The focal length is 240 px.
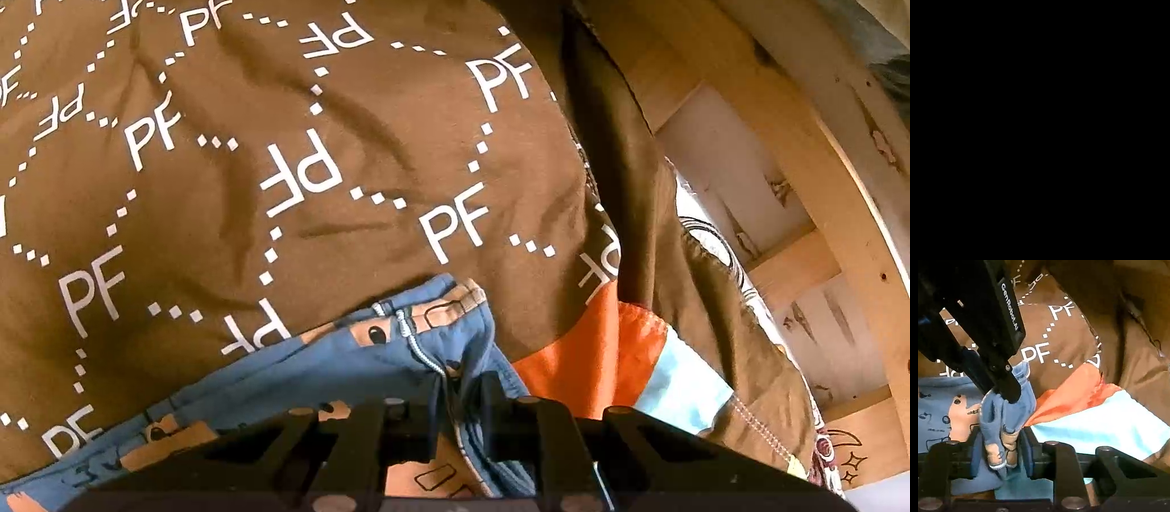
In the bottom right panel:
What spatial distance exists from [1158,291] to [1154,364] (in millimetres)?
194

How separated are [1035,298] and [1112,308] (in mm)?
127

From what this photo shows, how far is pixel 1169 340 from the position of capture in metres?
0.358

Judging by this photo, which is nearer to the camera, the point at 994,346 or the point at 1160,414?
the point at 994,346

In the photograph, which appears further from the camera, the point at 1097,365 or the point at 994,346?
the point at 1097,365

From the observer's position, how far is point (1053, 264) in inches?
15.14

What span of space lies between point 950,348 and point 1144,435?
0.545 ft

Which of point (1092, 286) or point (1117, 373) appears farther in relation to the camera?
point (1092, 286)

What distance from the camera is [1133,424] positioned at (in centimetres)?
17.4

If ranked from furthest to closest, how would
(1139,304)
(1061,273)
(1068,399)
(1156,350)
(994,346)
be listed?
1. (1139,304)
2. (1061,273)
3. (1156,350)
4. (1068,399)
5. (994,346)

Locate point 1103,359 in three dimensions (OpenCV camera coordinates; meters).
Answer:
(0.069, -0.030, 0.278)

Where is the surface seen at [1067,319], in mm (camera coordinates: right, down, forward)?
(29, -79, 286)

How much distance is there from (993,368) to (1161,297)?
13.38 inches

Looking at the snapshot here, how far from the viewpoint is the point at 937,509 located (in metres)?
0.051

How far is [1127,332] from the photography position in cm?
30.6

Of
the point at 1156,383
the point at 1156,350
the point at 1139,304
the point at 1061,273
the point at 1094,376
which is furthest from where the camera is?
the point at 1139,304

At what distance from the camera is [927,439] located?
0.189 meters

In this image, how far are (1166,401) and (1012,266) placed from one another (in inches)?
13.53

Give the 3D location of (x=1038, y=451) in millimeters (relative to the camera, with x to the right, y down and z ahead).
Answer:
(-2, 26, 97)

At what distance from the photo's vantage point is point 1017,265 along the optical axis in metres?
0.403

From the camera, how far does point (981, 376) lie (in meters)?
0.196

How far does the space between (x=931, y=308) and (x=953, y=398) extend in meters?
0.112

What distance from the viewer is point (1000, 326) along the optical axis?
5.35 inches
